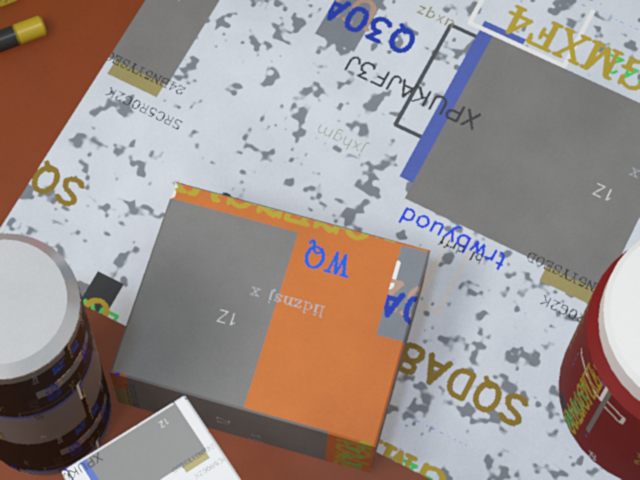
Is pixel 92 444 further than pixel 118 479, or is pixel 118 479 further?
pixel 92 444

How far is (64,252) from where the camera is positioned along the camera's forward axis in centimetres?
75.2

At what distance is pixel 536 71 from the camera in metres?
0.790

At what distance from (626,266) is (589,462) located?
0.109m

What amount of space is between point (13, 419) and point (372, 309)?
150 millimetres

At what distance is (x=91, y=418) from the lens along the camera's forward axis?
681 mm

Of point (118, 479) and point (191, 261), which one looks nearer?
point (118, 479)

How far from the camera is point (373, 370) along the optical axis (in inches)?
27.28

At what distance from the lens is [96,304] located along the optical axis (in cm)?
74.4

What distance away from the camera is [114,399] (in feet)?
2.391

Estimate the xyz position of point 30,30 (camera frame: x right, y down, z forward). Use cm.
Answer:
(-12.7, -9.2, 78.3)

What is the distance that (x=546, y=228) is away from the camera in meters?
0.761

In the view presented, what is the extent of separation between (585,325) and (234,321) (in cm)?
13.7

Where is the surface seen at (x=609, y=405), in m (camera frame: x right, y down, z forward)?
(0.108, 0.062, 0.661)

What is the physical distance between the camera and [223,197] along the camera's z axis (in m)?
0.719

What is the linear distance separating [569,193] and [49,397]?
0.849ft

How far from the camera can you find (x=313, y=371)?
69.2 cm

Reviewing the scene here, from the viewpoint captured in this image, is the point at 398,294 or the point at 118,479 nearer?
the point at 118,479

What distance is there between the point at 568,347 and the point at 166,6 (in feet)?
0.784

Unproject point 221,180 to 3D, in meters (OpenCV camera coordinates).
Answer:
(-0.042, -0.026, 0.767)

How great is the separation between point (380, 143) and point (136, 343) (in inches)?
5.95
